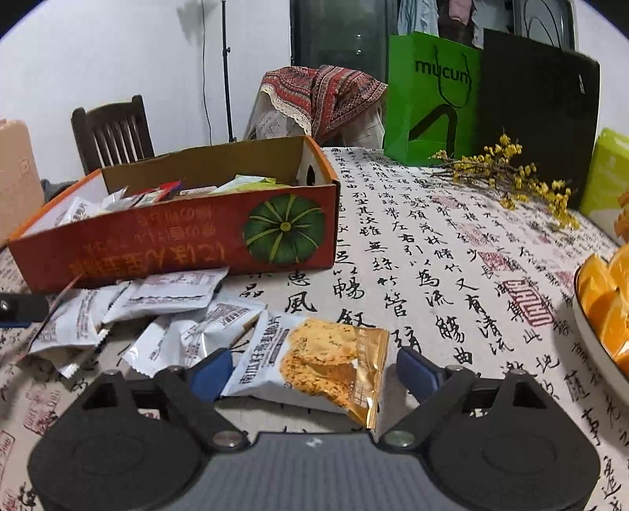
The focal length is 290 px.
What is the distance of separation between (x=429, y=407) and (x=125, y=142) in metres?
1.215

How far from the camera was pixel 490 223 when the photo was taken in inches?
12.24

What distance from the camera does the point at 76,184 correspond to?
279 millimetres

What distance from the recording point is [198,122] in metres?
1.544

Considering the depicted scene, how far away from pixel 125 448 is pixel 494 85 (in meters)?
0.655

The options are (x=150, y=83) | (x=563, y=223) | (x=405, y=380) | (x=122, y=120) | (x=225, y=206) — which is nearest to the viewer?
(x=405, y=380)

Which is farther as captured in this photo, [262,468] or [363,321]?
[363,321]

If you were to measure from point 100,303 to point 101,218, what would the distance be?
0.210ft

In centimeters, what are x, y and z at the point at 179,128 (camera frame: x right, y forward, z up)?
(-75.5, 133.6, 86.4)

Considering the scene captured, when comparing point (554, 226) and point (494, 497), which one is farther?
point (554, 226)

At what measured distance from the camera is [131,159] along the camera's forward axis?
890 mm

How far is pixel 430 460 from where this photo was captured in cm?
4.7

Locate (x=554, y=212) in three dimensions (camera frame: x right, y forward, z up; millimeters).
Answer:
(362, 323, 108)

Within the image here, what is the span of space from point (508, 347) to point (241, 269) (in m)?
0.203

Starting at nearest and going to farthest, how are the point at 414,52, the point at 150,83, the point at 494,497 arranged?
1. the point at 494,497
2. the point at 414,52
3. the point at 150,83

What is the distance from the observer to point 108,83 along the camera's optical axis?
67.4cm

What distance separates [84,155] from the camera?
0.644 m

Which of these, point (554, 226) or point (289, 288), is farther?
point (554, 226)

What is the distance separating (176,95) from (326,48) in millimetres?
998

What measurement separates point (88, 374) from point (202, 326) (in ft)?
0.307

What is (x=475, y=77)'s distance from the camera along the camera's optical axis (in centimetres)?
39.5

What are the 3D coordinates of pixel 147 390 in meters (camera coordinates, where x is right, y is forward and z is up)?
(-0.053, 0.076, -0.033)

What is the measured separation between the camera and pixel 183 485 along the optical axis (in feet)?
0.129
